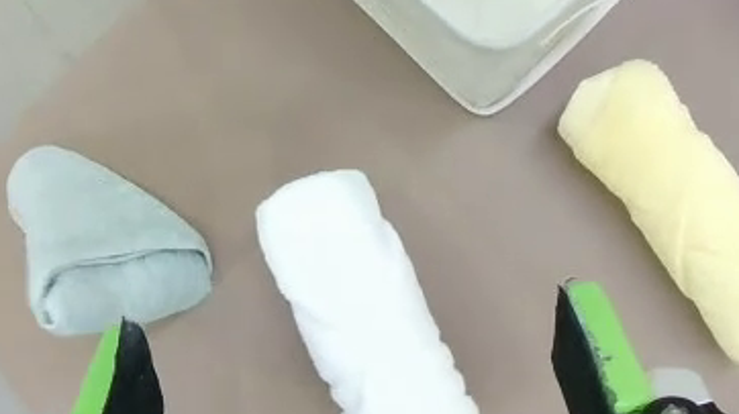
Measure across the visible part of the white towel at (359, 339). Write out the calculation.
True span ~ 7.9 cm
Opposite edges: (314, 360), (427, 308)
Span in the image = sqrt((427 - 314)**2 + (360 - 308)**2) = 124 px
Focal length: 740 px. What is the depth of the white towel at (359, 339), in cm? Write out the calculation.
Depth = focal length * true span / span in the image = 740 * 7.9 / 124 = 47.1 cm
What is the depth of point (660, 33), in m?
0.507
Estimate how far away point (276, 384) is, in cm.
51.7
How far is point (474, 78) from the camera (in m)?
0.451
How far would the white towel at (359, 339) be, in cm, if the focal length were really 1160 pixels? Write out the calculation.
Depth = focal length * true span / span in the image = 1160 * 7.9 / 124 = 73.9 cm
